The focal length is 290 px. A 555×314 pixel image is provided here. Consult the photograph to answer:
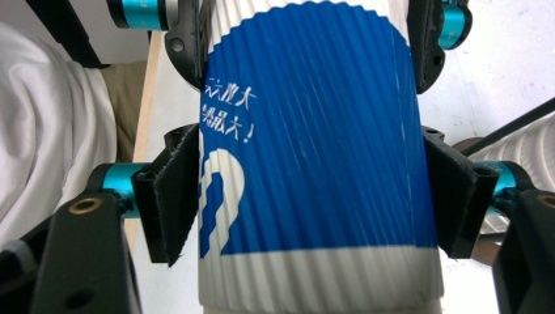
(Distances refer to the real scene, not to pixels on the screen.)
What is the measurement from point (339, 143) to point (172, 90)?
0.772 feet

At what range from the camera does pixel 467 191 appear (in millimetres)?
74

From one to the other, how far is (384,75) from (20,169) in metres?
0.293

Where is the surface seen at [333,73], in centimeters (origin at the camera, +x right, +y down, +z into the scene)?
(1.3, -1.9, 6.5)

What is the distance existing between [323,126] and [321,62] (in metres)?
0.016

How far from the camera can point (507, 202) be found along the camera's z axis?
0.071 meters

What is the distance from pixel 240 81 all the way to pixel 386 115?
36 mm

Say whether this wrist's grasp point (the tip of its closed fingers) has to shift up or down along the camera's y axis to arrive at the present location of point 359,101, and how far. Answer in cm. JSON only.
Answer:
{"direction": "up", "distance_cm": 1.9}

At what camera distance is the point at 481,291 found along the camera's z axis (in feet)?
0.702

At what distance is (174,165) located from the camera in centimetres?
8.2

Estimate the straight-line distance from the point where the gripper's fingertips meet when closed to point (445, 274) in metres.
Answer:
0.180

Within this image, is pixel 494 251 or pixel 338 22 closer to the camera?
pixel 338 22

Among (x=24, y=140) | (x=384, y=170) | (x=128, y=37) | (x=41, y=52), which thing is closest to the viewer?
(x=384, y=170)

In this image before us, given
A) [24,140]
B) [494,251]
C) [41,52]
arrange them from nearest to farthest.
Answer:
[494,251] < [24,140] < [41,52]

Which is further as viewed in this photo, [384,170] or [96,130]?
[96,130]

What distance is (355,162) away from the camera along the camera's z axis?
2.40 inches

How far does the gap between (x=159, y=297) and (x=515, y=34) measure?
0.427 metres

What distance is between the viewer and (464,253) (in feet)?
0.262

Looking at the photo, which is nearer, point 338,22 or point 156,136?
point 338,22

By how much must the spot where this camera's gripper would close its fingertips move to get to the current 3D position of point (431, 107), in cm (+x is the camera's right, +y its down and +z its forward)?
(13.7, -5.2, 15.6)

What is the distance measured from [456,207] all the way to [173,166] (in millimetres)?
79

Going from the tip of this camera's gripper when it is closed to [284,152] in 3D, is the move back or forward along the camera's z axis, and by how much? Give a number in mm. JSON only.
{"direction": "back", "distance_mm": 50}

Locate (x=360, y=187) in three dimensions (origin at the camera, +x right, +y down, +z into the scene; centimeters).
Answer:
(1.8, 0.7, 6.0)

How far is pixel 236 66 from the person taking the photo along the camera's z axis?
7.2 centimetres

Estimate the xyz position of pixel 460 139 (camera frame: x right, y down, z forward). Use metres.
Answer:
(0.167, -0.016, 0.258)

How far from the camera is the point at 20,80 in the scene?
0.267 metres

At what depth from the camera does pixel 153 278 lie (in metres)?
0.206
